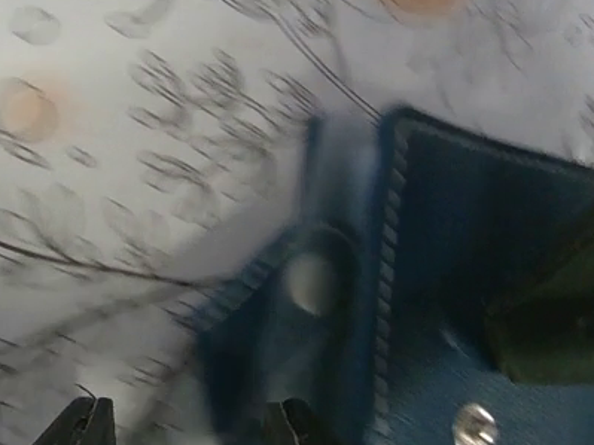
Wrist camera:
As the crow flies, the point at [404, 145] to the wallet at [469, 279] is 31 mm.
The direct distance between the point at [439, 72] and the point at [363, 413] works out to 75 mm.
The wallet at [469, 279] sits 142 mm from the camera.
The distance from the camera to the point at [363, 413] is 125 mm.
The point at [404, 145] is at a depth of 136 mm.
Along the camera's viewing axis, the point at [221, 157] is 113 mm out.
